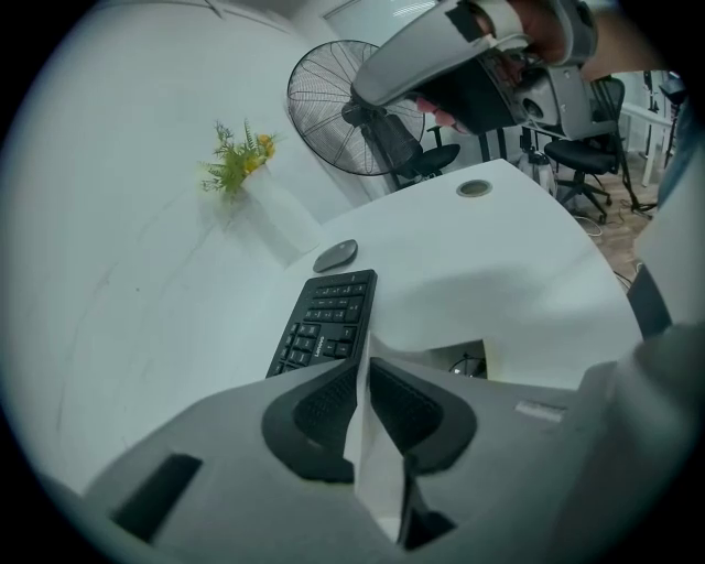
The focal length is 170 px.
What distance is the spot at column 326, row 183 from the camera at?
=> about 69.0 cm
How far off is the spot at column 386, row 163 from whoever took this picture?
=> about 85.2 cm
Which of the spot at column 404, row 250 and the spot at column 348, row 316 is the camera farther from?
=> the spot at column 404, row 250
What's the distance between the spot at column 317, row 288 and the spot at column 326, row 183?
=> about 62.3 cm
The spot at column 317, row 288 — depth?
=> about 27.0 cm
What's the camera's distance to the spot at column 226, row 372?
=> about 27.1 cm
